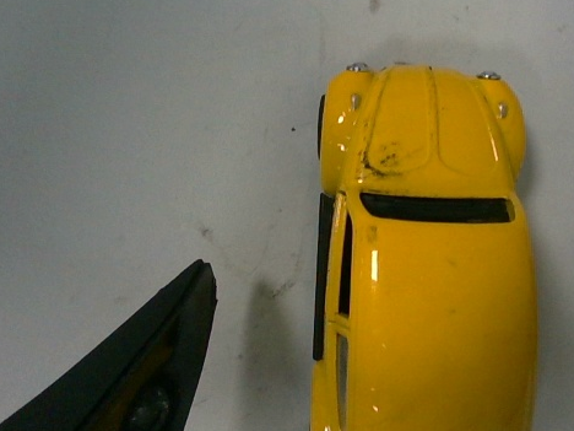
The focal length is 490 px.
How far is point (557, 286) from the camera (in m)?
0.13
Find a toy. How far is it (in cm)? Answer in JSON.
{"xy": [429, 259], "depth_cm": 9.0}
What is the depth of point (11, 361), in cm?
11.3
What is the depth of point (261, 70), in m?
0.14
